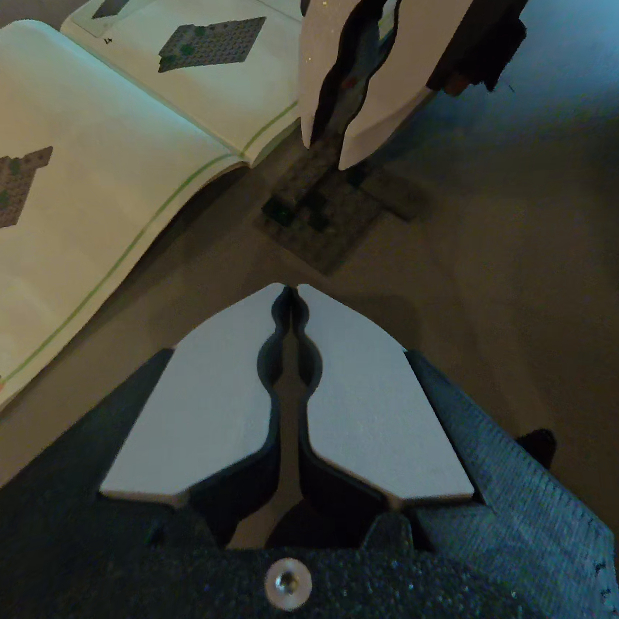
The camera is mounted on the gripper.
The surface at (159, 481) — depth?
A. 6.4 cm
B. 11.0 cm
A. 6.4 cm
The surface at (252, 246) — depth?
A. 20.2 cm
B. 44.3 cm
A. 20.2 cm
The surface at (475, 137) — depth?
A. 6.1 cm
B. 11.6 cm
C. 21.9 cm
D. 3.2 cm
C. 21.9 cm
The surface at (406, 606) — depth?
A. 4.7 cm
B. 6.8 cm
A. 4.7 cm
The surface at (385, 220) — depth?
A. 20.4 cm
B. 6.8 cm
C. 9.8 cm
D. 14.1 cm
A. 20.4 cm
